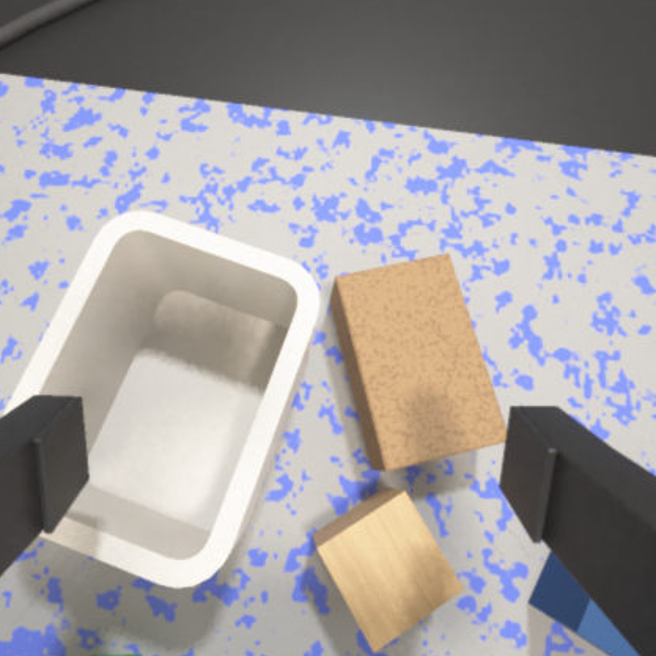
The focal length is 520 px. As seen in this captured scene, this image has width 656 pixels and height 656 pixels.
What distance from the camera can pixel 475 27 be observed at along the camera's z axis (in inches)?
10.71

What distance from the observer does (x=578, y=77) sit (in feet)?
0.880

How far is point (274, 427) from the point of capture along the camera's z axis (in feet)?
0.493

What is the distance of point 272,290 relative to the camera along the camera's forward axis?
0.580 feet

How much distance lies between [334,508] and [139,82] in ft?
0.721

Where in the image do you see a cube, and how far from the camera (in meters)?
[386,565], 0.172 meters

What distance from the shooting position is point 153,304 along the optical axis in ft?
0.698

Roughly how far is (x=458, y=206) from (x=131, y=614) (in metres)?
0.217

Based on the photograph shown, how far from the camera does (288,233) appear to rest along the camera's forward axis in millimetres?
235

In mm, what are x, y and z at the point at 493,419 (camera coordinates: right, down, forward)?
(58, 32, 187)

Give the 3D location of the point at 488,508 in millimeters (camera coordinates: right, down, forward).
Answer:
(63, 71, 212)

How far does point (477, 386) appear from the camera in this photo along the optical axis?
7.46 inches

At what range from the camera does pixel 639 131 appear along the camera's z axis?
263 mm

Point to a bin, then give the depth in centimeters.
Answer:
(173, 389), 21.1 centimeters

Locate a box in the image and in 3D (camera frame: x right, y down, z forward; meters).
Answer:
(414, 364), at (0.031, 0.013, 0.190)

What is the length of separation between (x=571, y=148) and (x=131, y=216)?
0.695ft
